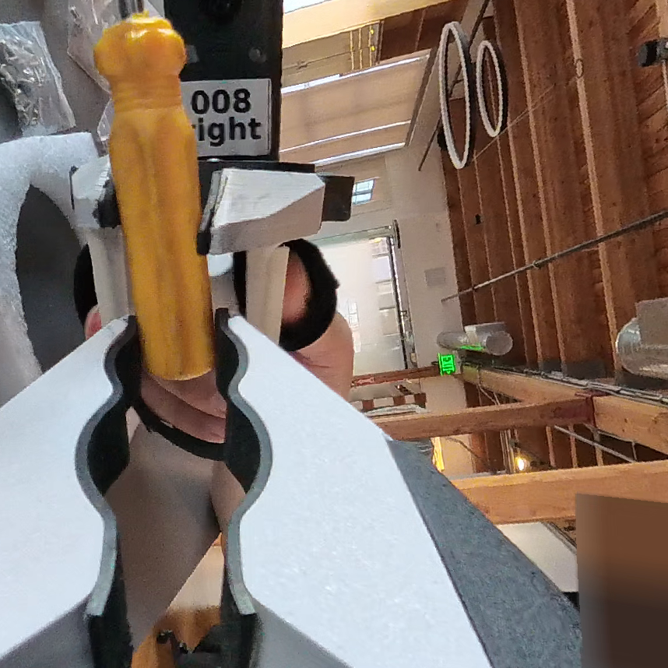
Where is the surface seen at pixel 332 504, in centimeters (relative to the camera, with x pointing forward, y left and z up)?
(8.5, 0.2, -2.3)

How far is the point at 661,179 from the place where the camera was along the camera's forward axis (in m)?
5.043

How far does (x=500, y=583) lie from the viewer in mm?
78

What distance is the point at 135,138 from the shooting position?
0.112 meters

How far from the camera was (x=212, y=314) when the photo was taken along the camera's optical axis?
13.3 centimetres

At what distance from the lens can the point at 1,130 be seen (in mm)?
197

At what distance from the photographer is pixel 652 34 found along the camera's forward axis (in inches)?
193.43

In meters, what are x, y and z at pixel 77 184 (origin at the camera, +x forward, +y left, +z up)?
(0.154, 0.068, 0.039)

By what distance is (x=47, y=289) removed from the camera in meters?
0.214

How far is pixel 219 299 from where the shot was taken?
0.622ft

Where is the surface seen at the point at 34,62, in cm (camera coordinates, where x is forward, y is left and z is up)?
(22.3, 11.5, 10.2)

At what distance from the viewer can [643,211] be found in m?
5.237
